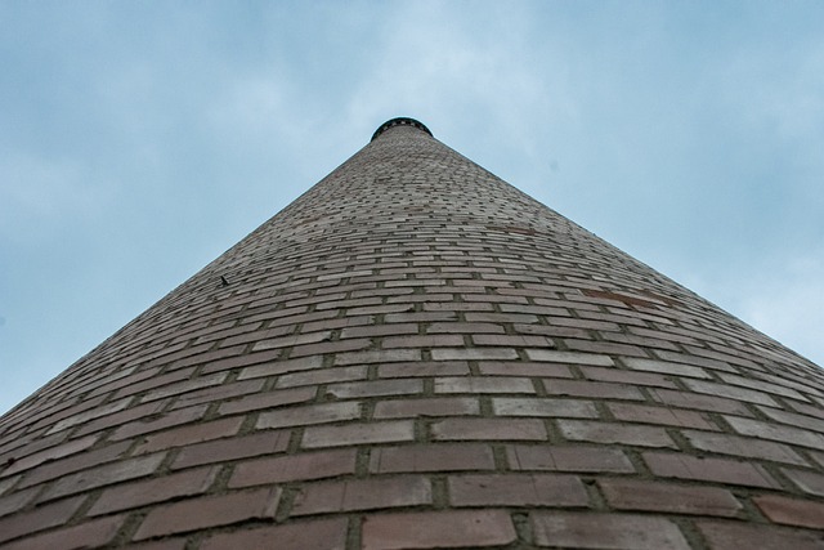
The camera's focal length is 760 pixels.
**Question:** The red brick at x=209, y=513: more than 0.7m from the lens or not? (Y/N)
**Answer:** Y

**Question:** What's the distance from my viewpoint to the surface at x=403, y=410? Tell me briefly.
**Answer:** That's 1.27m.

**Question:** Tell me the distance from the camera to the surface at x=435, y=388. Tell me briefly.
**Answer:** Maybe 1.31m.

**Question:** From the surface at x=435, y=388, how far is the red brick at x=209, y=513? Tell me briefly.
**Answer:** Roughly 0.42m in a straight line.

